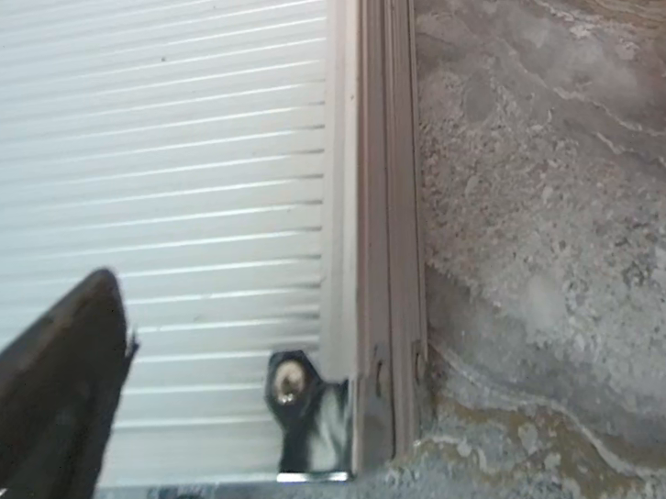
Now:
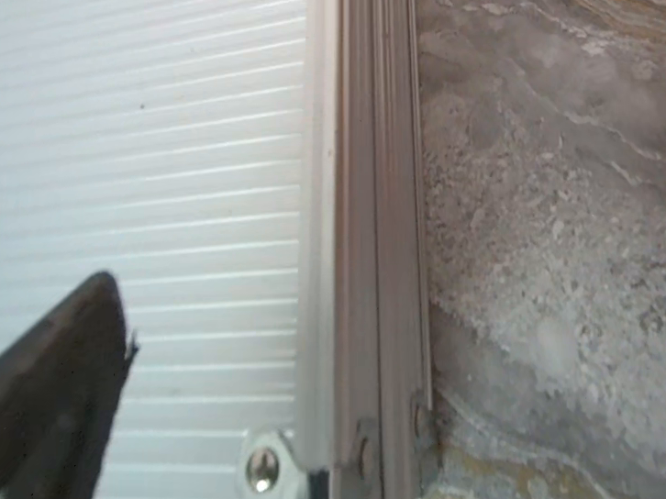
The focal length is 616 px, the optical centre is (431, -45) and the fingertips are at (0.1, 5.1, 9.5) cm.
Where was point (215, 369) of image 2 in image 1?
[239, 296]
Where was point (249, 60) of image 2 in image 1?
[272, 16]
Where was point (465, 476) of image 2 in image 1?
[458, 425]
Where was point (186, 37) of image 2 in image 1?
out of view
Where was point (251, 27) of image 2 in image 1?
out of view
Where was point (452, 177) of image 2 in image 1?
[447, 148]
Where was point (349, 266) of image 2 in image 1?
[369, 202]
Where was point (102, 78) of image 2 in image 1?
[123, 33]
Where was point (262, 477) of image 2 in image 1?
[286, 391]
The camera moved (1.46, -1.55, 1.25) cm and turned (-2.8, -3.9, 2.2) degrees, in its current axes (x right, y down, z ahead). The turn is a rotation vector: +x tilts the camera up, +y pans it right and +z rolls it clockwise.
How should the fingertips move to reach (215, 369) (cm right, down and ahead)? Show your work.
In image 1: (239, 296)
Lens distortion: small
Without the rotation = (239, 296) rotated by (2.8, 3.9, -2.2) degrees = (300, 258)
Parallax in y = 258 − 369 = -111 px
Pixels from centre = 258 − (-45) = 303 px
Depth = (focal length × move down − pixels from centre × move ahead) / parallax = (616 × (-1.55) − 303 × 1.25) / (-111) = (-954.8 − 378.75) / (-111) = -1333.55 / (-111) = 12.0 cm
Right of the camera ≈ -4.2 cm
Down from the camera ≈ 7.5 cm
Offset = (right, down, depth) − fingertips = (-4.2, 7.5, 12.0) − (0.1, 5.1, 9.5) = (-4.3, 2.4, 2.5) cm
If I closed now, would that point be between the fingertips? no
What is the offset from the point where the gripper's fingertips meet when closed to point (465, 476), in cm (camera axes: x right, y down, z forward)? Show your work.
In image 1: (458, 425)
Lens distortion: small
Without the rotation = (458, 425) rotated by (2.8, 3.9, -2.2) degrees = (516, 380)
Parallax in y = 380 − 476 = -96 px
Pixels from centre = 380 − (-45) = 425 px
Depth = (focal length × move down − pixels from centre × move ahead) / parallax = (616 × (-1.55) − 425 × 1.25) / (-96) = (-954.8 − 531.25) / (-96) = -1486.05 / (-96) = 15.5 cm
Right of the camera ≈ 0.9 cm
Down from the camera ≈ 12.3 cm
Offset = (right, down, depth) − fingertips = (0.9, 12.3, 15.5) − (0.1, 5.1, 9.5) = (0.8, 7.2, 6.0) cm
If I closed now, would that point be between the fingertips? no
